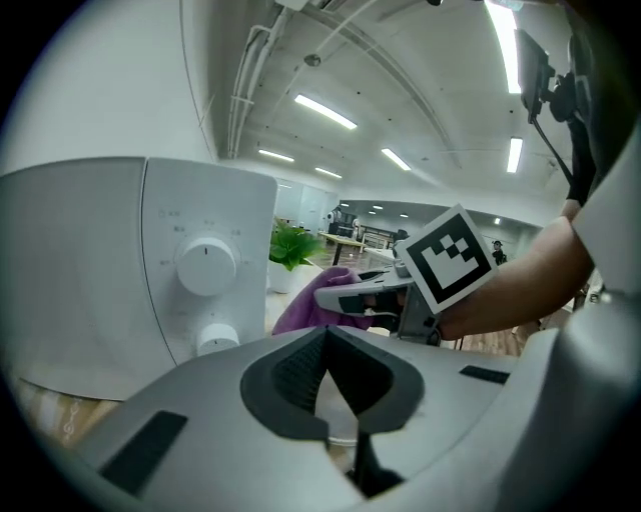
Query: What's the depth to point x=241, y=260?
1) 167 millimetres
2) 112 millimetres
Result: 2
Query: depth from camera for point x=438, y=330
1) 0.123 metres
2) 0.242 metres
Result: 1
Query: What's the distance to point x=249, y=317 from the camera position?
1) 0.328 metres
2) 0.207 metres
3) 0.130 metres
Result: 3
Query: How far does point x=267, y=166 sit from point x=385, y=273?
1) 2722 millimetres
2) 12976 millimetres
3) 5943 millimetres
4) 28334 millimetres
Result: 3
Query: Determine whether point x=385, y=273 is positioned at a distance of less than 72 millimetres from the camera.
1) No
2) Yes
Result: 1
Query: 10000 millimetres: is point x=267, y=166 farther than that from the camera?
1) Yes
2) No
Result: 2
